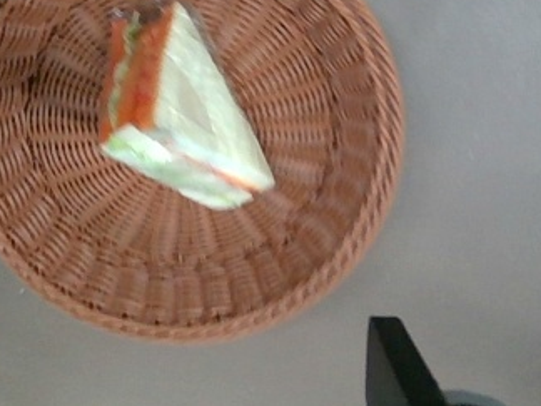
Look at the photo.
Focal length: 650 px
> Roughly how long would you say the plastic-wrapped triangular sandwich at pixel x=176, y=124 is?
137 mm
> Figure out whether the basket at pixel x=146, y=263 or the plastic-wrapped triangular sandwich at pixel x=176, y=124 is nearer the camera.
The plastic-wrapped triangular sandwich
